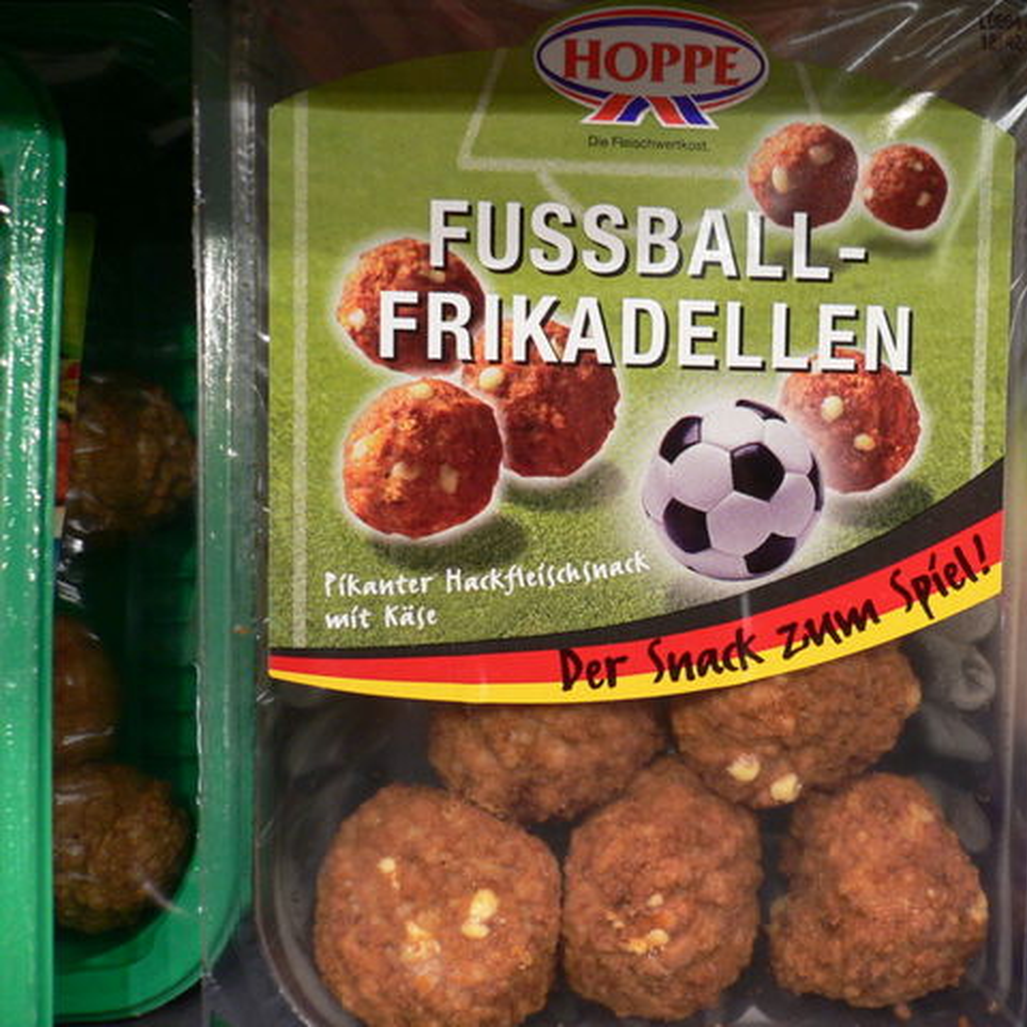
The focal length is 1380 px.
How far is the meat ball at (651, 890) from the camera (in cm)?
25.5
